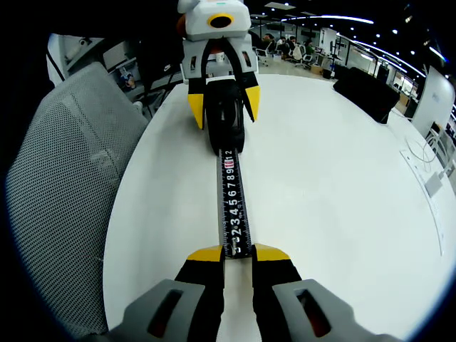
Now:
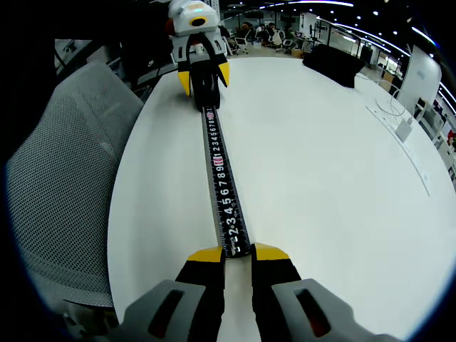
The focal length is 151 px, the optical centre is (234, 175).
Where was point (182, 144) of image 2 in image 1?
[188, 208]
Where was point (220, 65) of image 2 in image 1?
[247, 90]
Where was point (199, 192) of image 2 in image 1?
hidden
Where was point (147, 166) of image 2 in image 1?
[143, 229]
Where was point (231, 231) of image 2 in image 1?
moved
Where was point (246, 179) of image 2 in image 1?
hidden
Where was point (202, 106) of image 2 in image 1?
[219, 148]
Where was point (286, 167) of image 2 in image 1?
[320, 260]
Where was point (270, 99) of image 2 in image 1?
[306, 142]
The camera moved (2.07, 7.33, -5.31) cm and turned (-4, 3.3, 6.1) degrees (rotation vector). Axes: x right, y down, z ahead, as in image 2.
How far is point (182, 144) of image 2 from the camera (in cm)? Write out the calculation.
Same point in image 1: (188, 208)
Lens distortion: small
With the camera's turn undone = (188, 208) rotated by (4, -3.3, -6.1) degrees = (182, 203)
Parallax in y = 203 − 144 = 59 px
Pixels from centre = 203 − 175 = 28 px
Depth = (focal length × move down − pixels from centre × move ahead) ÷ parallax = (151 × 7.33 − 28 × (-5.31)) ÷ 59 = (1106.83 − (-148.68)) ÷ 59 = 1255.51 ÷ 59 = 21.3 cm
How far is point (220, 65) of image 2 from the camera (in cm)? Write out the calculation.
Same point in image 1: (247, 90)
Lens distortion: too large to triangulate
Estimated depth ≈ 22.0 cm
